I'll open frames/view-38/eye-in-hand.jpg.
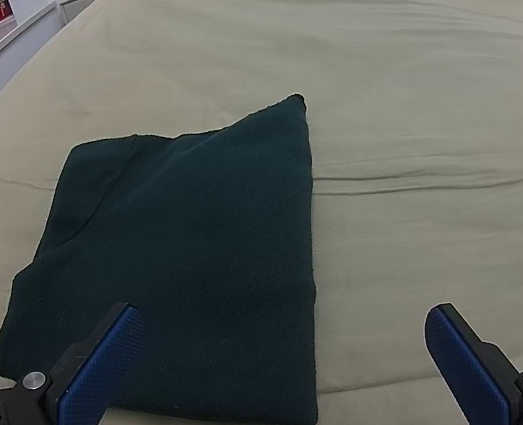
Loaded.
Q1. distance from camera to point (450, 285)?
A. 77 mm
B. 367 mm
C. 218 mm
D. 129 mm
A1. C. 218 mm

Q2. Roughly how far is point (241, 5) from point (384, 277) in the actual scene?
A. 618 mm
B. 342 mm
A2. A. 618 mm

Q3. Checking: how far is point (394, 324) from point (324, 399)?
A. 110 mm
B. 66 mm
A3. B. 66 mm

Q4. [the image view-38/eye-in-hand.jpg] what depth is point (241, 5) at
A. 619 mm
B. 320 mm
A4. A. 619 mm

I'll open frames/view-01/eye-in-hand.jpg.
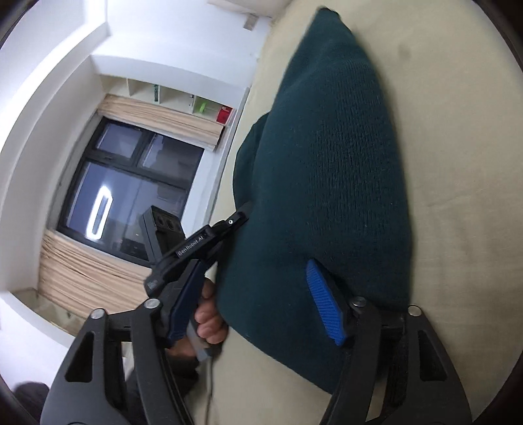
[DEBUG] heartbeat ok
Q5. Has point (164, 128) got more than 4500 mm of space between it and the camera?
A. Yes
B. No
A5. B. No

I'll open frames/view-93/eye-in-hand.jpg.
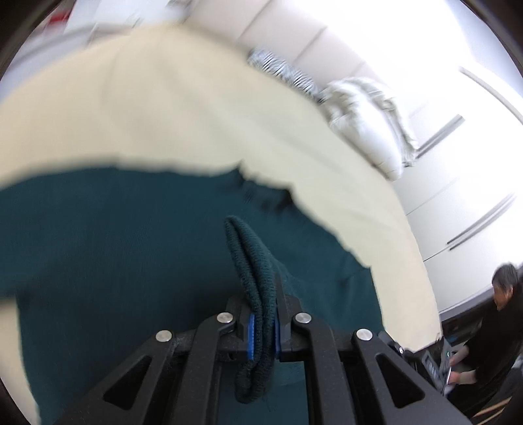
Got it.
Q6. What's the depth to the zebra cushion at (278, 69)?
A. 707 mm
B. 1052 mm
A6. B. 1052 mm

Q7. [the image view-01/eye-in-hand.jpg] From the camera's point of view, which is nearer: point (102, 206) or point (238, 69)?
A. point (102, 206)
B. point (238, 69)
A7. B. point (238, 69)

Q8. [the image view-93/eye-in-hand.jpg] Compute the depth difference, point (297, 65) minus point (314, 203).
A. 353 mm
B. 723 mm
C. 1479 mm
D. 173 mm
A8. B. 723 mm

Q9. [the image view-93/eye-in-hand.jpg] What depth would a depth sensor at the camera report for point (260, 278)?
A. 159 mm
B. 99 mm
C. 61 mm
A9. B. 99 mm

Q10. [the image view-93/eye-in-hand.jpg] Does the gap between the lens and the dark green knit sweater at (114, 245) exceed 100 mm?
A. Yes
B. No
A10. A. Yes

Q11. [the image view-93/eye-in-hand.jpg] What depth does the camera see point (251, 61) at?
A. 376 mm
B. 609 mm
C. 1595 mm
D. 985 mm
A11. D. 985 mm

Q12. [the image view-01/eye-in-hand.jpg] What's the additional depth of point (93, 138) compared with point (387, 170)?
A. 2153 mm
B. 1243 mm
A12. A. 2153 mm

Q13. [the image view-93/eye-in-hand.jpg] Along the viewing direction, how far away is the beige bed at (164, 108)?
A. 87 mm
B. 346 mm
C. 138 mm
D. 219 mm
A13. B. 346 mm

